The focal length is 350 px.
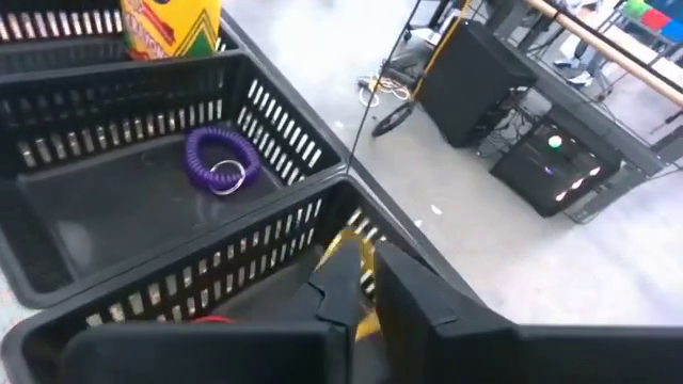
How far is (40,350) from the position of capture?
0.345 ft

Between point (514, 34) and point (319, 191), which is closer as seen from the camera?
point (319, 191)

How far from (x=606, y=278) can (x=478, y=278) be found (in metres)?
0.964

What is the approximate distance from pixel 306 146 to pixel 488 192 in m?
2.108

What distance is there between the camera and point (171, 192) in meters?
0.209

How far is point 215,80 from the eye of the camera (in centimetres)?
23.0

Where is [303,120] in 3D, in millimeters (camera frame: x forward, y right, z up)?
(219, -22, 47)

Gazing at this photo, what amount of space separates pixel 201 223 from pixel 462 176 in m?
2.095

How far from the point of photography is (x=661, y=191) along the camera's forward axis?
3.020 m

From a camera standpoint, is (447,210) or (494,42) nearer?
(447,210)

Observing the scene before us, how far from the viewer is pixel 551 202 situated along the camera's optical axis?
215.0 cm

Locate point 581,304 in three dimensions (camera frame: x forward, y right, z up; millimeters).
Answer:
(1776, 1263, -571)

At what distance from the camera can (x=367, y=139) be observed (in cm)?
200.3

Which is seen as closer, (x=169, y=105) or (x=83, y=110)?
(x=83, y=110)

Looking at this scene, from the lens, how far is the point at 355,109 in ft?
7.070

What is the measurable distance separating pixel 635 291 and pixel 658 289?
243mm

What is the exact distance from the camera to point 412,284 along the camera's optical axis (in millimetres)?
74
